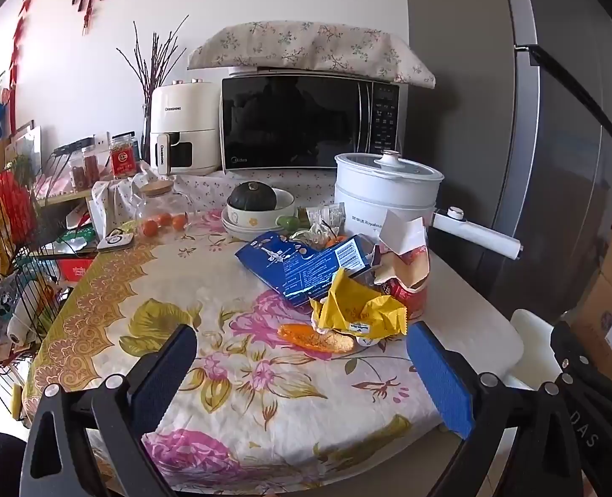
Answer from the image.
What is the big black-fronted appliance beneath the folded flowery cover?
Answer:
A microwave oven
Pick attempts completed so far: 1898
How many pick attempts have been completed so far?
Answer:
1898 attempts
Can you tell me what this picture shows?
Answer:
A robot gripper reaches toward a table with a flowered cloth, holding food packets, bowls and a white pot, with kitchen appliances behind.
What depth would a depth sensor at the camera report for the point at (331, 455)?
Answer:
The point at (331, 455) sits about 20.6 centimeters away.
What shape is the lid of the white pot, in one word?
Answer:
Round
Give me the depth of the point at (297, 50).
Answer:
Looks like 47.9 centimeters.
